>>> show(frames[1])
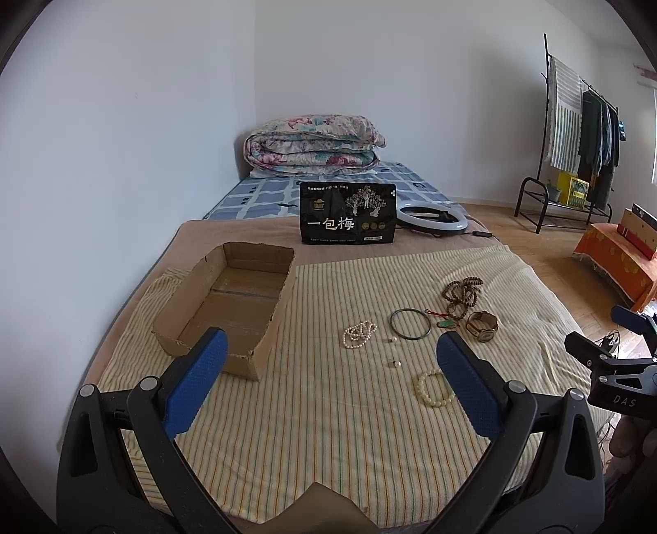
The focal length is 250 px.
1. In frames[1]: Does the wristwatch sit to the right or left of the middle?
right
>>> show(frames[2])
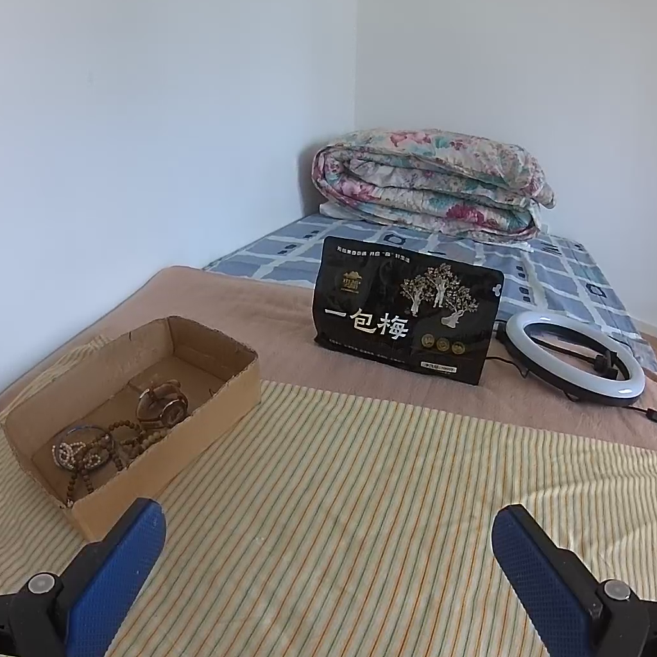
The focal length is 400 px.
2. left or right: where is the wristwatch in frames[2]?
left
